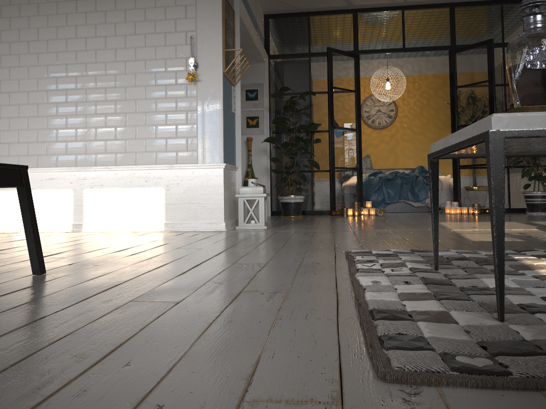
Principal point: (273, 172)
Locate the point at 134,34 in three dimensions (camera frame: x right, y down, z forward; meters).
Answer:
(-1.26, -1.26, 4.31)

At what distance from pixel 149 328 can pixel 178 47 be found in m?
3.49

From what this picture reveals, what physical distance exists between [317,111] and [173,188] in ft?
10.7

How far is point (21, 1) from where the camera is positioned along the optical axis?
446 centimetres

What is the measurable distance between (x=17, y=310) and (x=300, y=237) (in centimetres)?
227

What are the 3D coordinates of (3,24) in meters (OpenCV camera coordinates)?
(-2.56, -1.41, 4.47)

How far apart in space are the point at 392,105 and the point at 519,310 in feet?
27.8

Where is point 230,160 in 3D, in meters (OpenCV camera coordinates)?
(-0.40, -0.12, 4.49)

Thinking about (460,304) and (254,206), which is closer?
(460,304)

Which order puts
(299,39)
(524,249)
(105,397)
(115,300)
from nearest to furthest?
(105,397) < (115,300) < (524,249) < (299,39)

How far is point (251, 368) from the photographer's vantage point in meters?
0.89

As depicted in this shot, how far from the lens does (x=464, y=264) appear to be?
6.32ft

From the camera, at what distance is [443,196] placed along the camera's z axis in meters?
6.94

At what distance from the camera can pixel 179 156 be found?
13.8 ft

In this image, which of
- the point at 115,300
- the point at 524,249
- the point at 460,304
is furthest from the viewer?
the point at 524,249

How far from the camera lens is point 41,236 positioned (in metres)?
3.87

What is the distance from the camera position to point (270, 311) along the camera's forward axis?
130cm

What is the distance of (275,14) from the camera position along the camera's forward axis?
276 inches

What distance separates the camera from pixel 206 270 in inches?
79.8

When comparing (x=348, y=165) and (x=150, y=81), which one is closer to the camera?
(x=150, y=81)

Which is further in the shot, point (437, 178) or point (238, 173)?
point (238, 173)

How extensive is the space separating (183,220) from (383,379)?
3.54m

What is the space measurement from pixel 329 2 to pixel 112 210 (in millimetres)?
4252
